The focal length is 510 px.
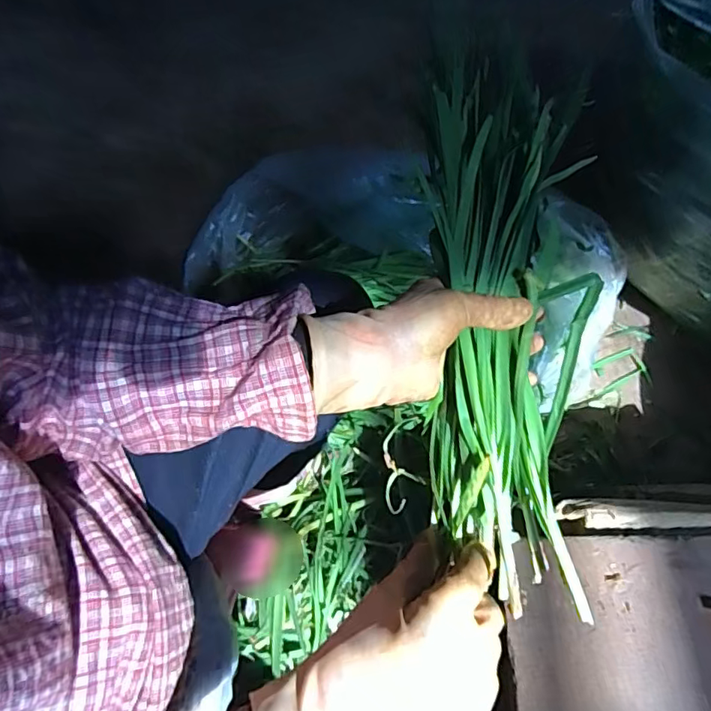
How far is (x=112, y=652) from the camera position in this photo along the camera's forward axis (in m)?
0.319

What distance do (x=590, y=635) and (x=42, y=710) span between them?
1.224 feet

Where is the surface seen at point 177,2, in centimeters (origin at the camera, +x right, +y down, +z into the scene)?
(-46.9, -92.9, 135.6)

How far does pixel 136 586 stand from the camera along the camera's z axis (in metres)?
0.345

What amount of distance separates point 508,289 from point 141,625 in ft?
1.113

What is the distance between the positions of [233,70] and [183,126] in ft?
0.824

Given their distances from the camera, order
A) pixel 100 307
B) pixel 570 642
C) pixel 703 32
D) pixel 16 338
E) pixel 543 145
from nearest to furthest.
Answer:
pixel 16 338, pixel 100 307, pixel 543 145, pixel 570 642, pixel 703 32

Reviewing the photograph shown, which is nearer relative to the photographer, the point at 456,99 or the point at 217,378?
the point at 217,378

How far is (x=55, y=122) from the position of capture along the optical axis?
42.53 inches

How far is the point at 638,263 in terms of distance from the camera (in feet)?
2.718

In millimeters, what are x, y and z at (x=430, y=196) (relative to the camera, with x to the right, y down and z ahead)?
(53, -112, 365)

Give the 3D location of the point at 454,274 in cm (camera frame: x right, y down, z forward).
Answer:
(7.1, -5.9, 37.1)

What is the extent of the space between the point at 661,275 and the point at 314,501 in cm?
63.8

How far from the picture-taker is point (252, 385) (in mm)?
312

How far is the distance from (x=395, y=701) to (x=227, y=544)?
0.337 meters

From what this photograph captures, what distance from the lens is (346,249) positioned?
79.7cm

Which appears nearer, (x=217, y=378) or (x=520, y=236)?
(x=217, y=378)

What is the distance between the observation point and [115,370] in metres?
0.314

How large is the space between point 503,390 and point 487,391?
0.036 feet

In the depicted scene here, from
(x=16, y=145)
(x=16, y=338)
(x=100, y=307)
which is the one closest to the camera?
(x=16, y=338)

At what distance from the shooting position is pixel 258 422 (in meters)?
0.359

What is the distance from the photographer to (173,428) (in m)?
0.344

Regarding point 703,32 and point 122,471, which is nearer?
point 122,471
